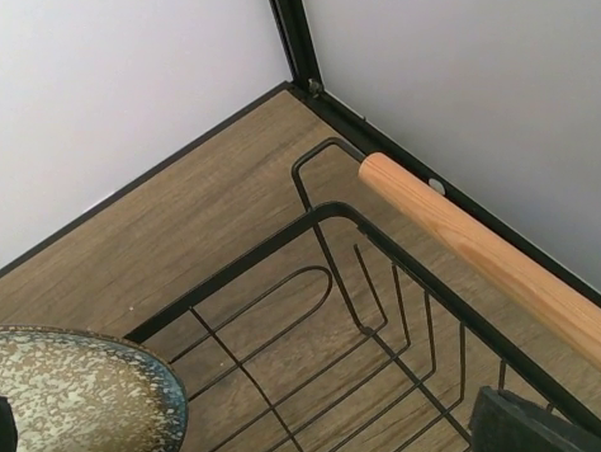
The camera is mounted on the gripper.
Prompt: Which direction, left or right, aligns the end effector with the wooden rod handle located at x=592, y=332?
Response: Relative to the end effector, the wooden rod handle located at x=592, y=332 falls on the right.

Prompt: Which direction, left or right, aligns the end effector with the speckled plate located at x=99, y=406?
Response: Relative to the end effector, the speckled plate located at x=99, y=406 falls on the left.

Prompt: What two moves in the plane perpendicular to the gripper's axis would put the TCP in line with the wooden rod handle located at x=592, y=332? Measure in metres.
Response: To center the wooden rod handle located at x=592, y=332 on the tool axis, the gripper moves 0.131 metres right and 0.035 metres down.

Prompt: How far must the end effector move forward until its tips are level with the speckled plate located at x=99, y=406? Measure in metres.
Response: Along the tool axis, the speckled plate located at x=99, y=406 sits beyond the tool tip by 0.162 metres.

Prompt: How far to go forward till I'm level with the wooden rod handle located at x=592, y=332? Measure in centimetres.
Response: In the pointing direction, the distance still to close between the jaws and the wooden rod handle located at x=592, y=332 is 8.1 centimetres.

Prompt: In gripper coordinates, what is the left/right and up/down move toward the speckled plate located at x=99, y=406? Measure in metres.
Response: In gripper coordinates, pointing the fingers straight at the speckled plate located at x=99, y=406 calls for a shift of 0.087 metres left and 0.151 metres down.

